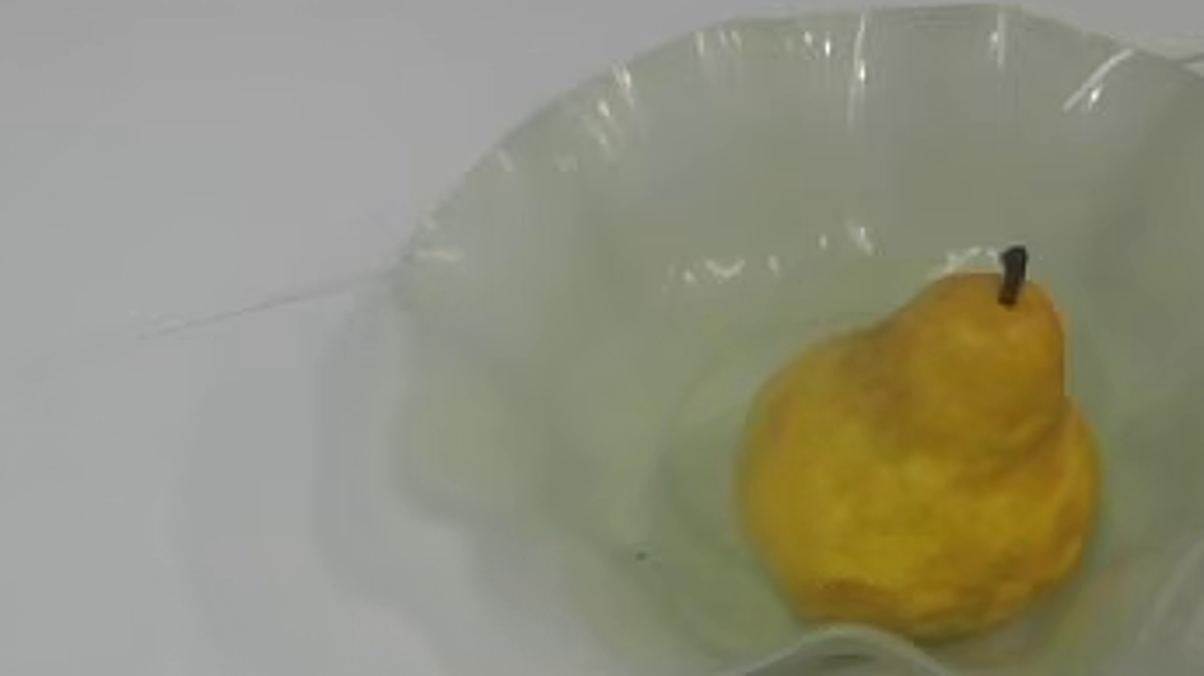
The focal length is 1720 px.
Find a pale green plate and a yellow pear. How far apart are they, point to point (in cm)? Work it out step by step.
Pale green plate: pixel (747, 190), depth ≈ 46.9 cm
Yellow pear: pixel (918, 495), depth ≈ 34.7 cm
Gap across the image ≈ 7.8 cm
Depth gap = 46.9 − 34.7 = 12.2 cm
Straight-line distance = √(gap across the image² + depth gap²) = √(7.8² + 12.2²) = 14.5 cm
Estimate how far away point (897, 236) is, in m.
0.464
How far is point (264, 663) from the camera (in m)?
0.422
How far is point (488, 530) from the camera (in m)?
0.435
